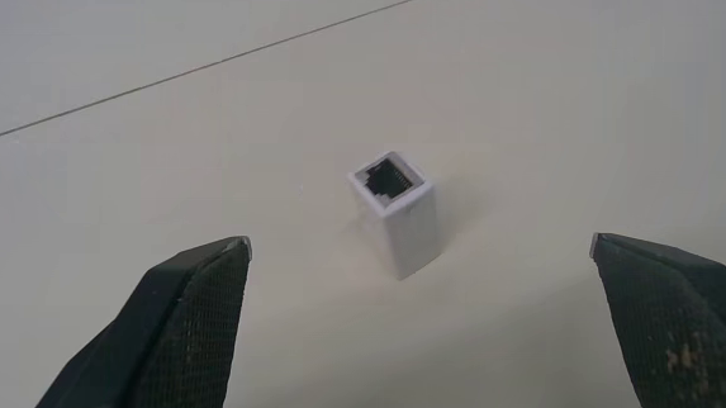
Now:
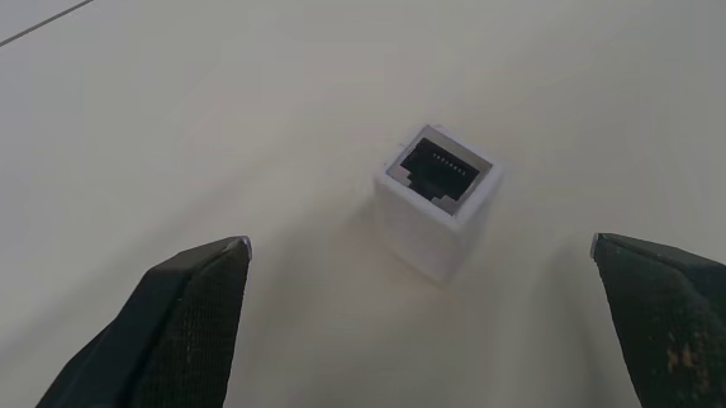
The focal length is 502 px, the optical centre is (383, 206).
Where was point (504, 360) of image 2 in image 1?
[424, 330]
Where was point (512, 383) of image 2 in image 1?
[422, 346]
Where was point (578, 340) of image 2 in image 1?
[483, 330]
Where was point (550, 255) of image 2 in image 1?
[490, 269]
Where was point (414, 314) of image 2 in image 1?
[374, 284]
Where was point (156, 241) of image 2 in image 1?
[232, 198]
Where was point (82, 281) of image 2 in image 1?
[181, 212]
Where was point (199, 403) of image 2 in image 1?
on the gripper
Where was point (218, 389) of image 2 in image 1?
on the gripper
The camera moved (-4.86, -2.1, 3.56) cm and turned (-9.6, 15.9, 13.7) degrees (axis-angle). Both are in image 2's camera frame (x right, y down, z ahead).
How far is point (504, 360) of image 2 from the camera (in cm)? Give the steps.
In image 1: (424, 330)
Lens distortion: small
Without the rotation = (424, 330) rotated by (9.6, -15.9, -13.7) degrees = (303, 248)
Shift in x = 303 - 504 = -201 px
Pixels from centre = 303 - 383 = -80 px
Depth = (focal length × move right - pixels from centre × move ahead) / shift = (502 × (-4.86) - (-80) × 3.56) / (-201) = (-2439.72 - (-284.8)) / (-201) = -2154.92 / (-201) = 10.7 cm
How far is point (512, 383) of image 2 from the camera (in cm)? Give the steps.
In image 1: (422, 346)
Lens distortion: small
Without the rotation = (422, 346) rotated by (9.6, -15.9, -13.7) degrees = (305, 263)
Shift in x = 305 - 512 = -207 px
Pixels from centre = 305 - 383 = -78 px
Depth = (focal length × move right - pixels from centre × move ahead) / shift = (502 × (-4.86) - (-78) × 3.56) / (-207) = (-2439.72 - (-277.68)) / (-207) = -2162.04 / (-207) = 10.4 cm
